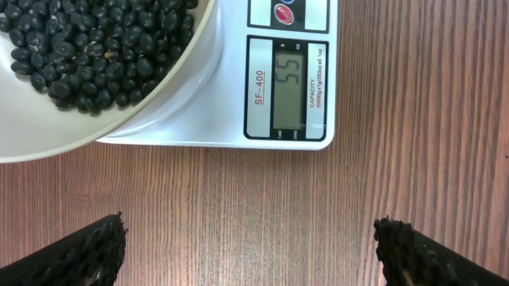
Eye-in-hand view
<question>What's the sideways correction so the jaws line up with the white bowl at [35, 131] (centimeters)? Tell me briefly.</question>
<answer>Should be 10.7 centimetres to the left.</answer>
<question>I need to line up with the white scale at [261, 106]. How far sideways (centimeters)? Tell me briefly.</question>
<answer>Best guess: 0.3 centimetres to the right.</answer>
<question>Ignoring left-right and up-down, how far ahead of the fingers along the gripper's pointing direction is the white bowl (centimeters)? Tell me briefly.</question>
<answer>4.7 centimetres in the pointing direction.</answer>
